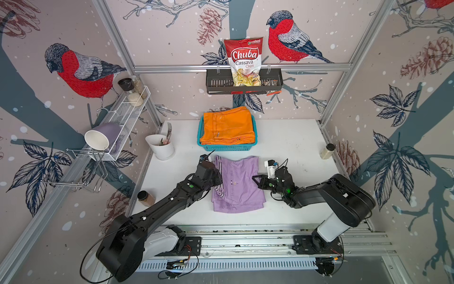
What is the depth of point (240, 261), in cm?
72.0
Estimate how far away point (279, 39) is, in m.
0.88
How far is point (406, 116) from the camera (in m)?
0.67
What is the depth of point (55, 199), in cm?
51.9
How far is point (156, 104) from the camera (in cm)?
116.3
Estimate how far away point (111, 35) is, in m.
0.80
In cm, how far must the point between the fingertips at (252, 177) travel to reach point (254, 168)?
4.8
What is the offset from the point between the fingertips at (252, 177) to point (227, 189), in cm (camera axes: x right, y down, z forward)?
-13.4, 5.0, -4.9
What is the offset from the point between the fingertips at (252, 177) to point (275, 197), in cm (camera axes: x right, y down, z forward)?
9.1, 6.9, -11.1
